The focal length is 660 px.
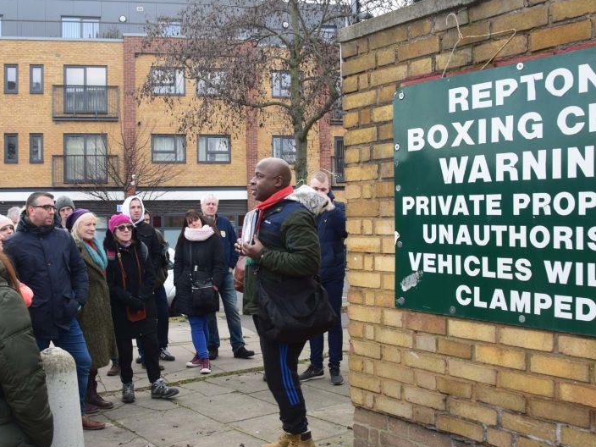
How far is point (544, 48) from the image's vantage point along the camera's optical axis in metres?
2.72

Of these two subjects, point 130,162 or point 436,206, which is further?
point 130,162

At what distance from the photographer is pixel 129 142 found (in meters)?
30.7

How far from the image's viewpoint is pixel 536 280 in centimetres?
269

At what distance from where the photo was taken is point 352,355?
142 inches

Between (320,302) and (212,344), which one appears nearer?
(320,302)

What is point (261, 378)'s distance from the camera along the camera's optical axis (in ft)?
22.7

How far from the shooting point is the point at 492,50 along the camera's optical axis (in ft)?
9.60

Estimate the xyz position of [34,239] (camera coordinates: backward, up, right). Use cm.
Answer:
(-508, -12, -206)

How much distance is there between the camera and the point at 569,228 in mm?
2569

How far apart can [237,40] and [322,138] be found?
1664 cm

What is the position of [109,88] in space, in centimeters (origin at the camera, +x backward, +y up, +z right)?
(-3126, 644, -898)

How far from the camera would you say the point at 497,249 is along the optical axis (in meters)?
2.84

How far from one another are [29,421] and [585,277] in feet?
7.40

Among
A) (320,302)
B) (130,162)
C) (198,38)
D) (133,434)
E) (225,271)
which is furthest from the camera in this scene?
(130,162)

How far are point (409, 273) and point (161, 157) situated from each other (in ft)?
96.5

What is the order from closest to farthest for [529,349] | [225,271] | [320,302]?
[529,349] → [320,302] → [225,271]

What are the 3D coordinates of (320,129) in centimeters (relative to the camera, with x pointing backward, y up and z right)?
(-3160, 443, 105)

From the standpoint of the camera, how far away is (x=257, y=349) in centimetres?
870

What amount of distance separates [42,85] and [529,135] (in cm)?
3144

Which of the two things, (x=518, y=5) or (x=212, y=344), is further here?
(x=212, y=344)

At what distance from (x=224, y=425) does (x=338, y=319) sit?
1.26 m

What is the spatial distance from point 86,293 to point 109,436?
45.2 inches
